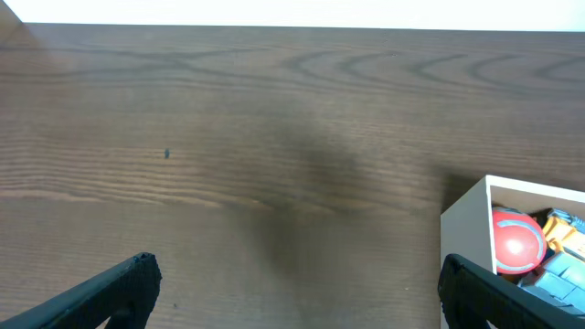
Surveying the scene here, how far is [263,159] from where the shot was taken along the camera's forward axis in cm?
39.5

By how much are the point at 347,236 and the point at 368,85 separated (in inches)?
9.42

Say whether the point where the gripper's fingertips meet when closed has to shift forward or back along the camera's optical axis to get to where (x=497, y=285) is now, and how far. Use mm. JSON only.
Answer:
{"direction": "back", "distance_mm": 26}

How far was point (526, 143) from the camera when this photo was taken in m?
0.397

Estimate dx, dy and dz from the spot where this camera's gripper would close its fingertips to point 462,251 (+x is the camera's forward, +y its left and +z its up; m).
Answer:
(0.187, -0.162, -0.049)

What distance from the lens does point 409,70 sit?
1.534 feet

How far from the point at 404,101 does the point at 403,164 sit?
0.108 metres

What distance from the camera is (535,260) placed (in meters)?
0.243

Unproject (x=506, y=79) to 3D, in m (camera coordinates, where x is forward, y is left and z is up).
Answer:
(0.455, -0.329, 0.133)

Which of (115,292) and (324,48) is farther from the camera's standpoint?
(324,48)

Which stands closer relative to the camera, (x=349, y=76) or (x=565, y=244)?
(x=565, y=244)

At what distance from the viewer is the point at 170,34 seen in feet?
1.742

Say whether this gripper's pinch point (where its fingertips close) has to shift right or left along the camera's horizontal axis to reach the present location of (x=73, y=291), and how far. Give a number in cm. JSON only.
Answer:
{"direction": "left", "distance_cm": 5.1}

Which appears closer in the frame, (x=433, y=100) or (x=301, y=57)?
(x=433, y=100)

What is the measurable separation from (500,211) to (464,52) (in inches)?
13.13

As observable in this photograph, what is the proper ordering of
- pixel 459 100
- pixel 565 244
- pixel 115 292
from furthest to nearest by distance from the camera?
1. pixel 459 100
2. pixel 565 244
3. pixel 115 292

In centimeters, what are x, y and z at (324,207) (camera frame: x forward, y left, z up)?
(35.9, -3.7, -5.2)

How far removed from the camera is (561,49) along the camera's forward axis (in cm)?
48.2

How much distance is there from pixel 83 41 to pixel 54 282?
42.4cm

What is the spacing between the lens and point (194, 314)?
304 mm

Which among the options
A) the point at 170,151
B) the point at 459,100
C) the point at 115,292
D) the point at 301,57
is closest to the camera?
the point at 115,292

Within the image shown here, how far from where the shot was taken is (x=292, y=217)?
0.354 meters

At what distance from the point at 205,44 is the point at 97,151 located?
0.814 feet

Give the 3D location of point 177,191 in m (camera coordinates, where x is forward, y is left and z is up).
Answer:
(0.375, 0.147, -0.034)

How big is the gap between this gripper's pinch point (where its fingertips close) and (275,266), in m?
0.245

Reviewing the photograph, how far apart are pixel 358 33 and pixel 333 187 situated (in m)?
0.300

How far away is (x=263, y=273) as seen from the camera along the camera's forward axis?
323 millimetres
